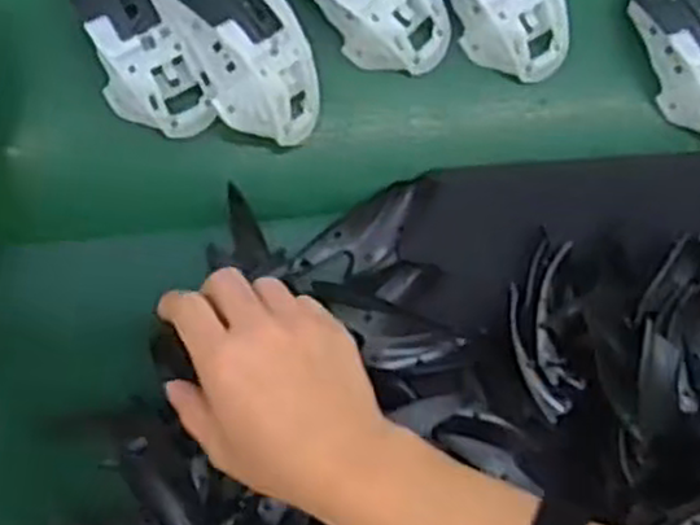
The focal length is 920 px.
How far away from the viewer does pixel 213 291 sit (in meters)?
0.46

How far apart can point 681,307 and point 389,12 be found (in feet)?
0.80

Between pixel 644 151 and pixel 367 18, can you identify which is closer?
pixel 367 18

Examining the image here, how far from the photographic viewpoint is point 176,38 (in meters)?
0.51

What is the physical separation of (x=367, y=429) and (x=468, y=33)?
26.7 cm

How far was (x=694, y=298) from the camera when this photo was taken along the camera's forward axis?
54.6cm

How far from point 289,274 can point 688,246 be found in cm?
23.8

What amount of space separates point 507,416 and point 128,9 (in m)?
0.32

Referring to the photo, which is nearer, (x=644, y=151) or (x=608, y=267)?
(x=608, y=267)

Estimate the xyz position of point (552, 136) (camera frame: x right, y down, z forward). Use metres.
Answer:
(0.126, -0.078, 0.572)

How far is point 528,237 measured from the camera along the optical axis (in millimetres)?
550

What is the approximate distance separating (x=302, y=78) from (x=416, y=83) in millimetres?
85

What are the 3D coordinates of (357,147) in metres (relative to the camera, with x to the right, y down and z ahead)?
(0.004, -0.071, 0.560)

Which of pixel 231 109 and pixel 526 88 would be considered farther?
pixel 526 88

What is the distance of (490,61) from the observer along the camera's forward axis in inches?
22.07

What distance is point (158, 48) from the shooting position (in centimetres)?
50.7

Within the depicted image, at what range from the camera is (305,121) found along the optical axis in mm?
533

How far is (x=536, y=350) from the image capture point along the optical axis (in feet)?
1.75

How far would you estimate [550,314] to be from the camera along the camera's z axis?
1.781ft

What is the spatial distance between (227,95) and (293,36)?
0.05m

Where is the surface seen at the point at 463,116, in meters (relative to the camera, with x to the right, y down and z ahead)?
(0.070, -0.090, 0.564)
